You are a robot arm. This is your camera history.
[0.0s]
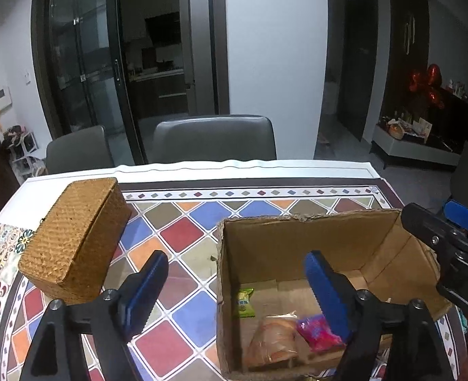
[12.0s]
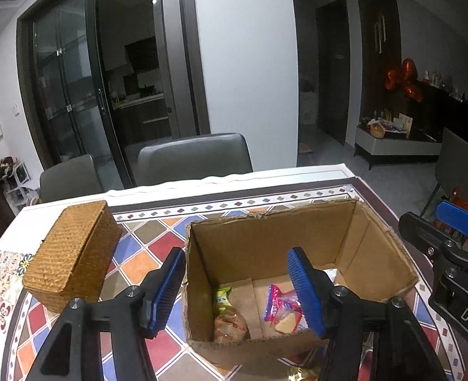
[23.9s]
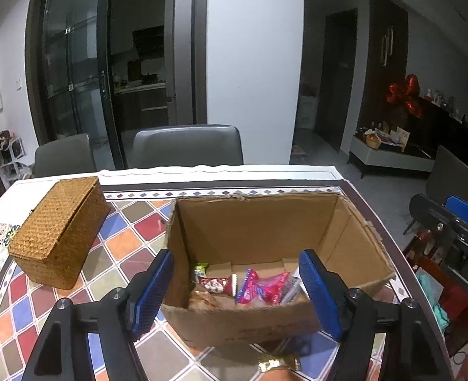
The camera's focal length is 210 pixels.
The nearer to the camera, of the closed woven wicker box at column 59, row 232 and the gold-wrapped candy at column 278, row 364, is the gold-wrapped candy.
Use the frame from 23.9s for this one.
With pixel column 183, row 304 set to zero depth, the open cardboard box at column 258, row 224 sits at 6.3 cm.
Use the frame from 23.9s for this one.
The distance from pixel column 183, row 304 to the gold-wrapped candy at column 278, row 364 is 14.8 cm.
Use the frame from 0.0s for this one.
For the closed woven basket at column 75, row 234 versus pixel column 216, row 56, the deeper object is pixel column 216, row 56.
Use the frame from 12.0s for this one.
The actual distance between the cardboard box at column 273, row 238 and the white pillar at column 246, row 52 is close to 116.6 cm.
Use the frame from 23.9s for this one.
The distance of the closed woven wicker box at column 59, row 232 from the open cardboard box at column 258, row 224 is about 34.0 cm.
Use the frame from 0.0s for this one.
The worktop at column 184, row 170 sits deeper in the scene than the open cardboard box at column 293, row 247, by 32.6 cm.
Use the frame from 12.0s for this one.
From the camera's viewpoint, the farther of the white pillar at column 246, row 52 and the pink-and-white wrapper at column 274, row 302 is the white pillar.
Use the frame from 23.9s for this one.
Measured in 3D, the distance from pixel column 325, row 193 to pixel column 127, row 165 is 169.9 cm.
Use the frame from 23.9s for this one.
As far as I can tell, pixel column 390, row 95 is 171.6 cm from the camera.
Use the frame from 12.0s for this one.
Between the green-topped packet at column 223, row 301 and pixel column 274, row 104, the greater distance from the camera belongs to pixel column 274, row 104.
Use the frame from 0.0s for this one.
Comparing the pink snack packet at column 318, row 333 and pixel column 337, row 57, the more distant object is pixel column 337, row 57.
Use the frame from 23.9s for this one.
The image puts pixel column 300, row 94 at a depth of 314.3 cm.
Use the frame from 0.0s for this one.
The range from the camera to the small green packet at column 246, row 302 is 25.6 cm.
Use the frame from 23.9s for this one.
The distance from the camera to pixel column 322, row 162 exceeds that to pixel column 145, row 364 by 213.1 cm.
